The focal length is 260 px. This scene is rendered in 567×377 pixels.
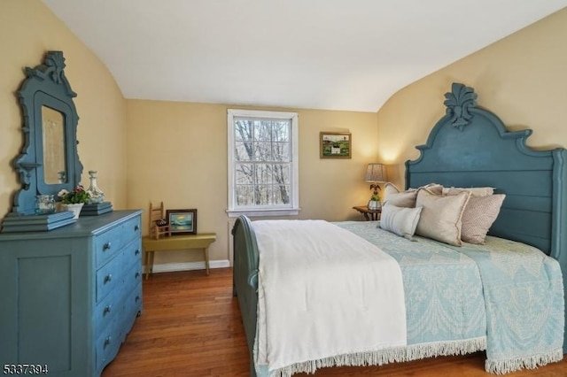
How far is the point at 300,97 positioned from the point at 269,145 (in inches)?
31.2

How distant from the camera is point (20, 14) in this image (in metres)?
1.61

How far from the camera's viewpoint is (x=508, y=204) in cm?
215

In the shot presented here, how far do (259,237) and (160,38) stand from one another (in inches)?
75.4

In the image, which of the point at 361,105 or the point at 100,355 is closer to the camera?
the point at 100,355

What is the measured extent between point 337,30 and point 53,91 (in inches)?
85.5

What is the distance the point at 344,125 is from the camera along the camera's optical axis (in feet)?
13.0

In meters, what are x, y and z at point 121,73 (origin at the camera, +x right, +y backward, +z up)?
(-1.77, -2.88, 1.27)

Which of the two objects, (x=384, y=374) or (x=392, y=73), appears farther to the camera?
(x=392, y=73)

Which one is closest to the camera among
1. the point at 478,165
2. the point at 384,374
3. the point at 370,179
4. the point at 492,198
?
the point at 384,374

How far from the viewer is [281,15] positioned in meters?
1.97

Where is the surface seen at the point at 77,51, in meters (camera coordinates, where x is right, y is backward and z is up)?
(-1.75, -2.23, 1.16)

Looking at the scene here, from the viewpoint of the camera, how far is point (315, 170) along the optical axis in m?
3.89

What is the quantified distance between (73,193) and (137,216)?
1.58ft

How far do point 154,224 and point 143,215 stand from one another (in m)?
0.19

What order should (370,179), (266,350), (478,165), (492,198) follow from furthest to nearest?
1. (370,179)
2. (478,165)
3. (492,198)
4. (266,350)

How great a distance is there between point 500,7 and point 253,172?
9.67ft

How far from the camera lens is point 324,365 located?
1.48m

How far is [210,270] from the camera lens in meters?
3.52

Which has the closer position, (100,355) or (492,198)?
(100,355)

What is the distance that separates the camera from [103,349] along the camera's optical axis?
5.15 feet

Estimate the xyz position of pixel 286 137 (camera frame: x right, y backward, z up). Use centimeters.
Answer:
(5, -388, 75)

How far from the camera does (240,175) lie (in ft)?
12.3
